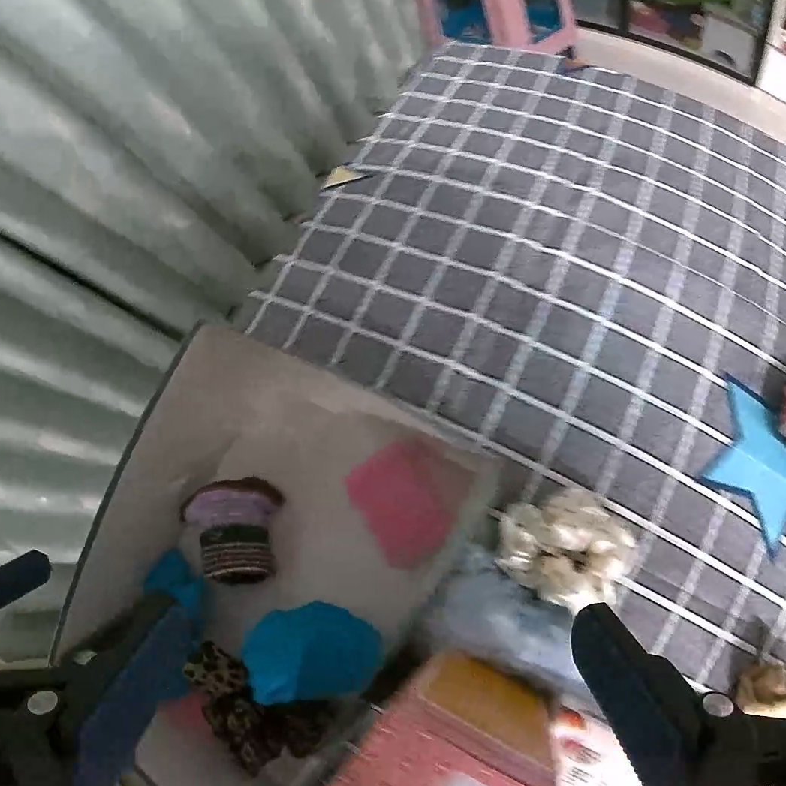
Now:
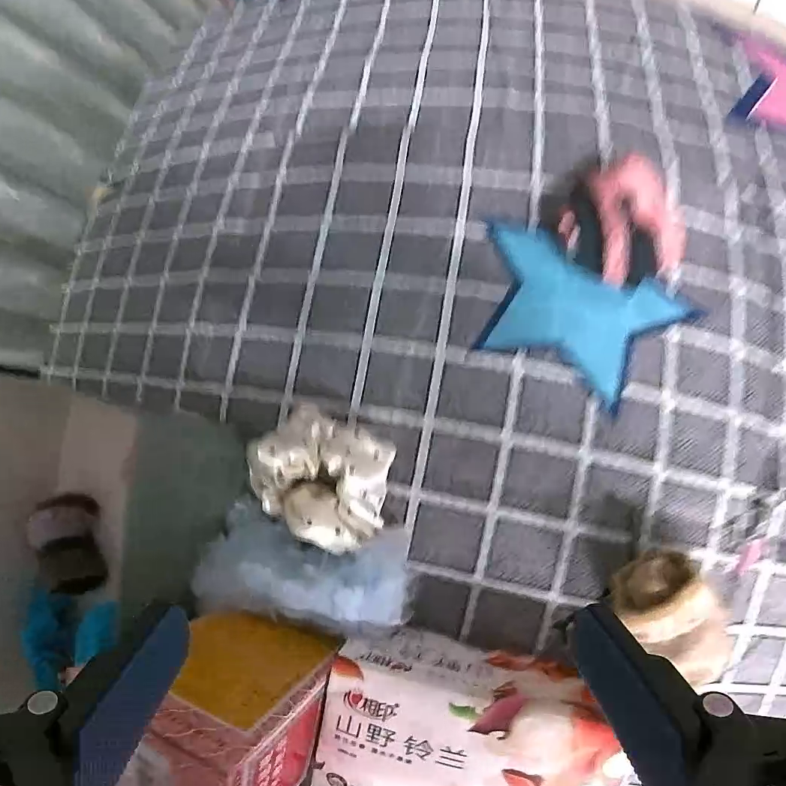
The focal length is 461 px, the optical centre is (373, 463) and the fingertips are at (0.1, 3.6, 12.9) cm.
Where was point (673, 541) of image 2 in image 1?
[781, 659]
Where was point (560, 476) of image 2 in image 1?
[726, 594]
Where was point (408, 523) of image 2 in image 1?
[618, 604]
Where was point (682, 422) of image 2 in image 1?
out of view
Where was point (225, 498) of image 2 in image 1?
[461, 540]
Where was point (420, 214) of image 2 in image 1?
[680, 352]
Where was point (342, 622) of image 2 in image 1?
[567, 679]
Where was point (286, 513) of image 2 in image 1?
[546, 576]
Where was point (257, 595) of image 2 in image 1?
[493, 643]
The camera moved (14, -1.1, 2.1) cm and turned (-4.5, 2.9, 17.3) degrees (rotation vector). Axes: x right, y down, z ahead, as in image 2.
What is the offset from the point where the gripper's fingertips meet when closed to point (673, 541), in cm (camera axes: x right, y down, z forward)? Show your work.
Same point in image 1: (781, 659)
Lens distortion: too large to triangulate
Depth ≈ 20.1 cm
Right of the camera ≈ 15.6 cm
Down from the camera ≈ 4.1 cm
Offset = (right, down, depth) - fingertips = (15.6, 4.1, 20.1) - (0.1, 3.6, 12.9) = (15.5, 0.5, 7.2) cm
If I closed now, would that point be between the fingertips? no
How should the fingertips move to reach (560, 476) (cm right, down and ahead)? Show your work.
Same point in image 1: (726, 594)
Lens distortion: too large to triangulate
Depth ≈ 22.2 cm
Right of the camera ≈ 9.5 cm
Down from the camera ≈ 0.6 cm
Offset = (right, down, depth) - fingertips = (9.5, 0.6, 22.2) - (0.1, 3.6, 12.9) = (9.4, -3.0, 9.3) cm
If I closed now, would that point be between the fingertips? no
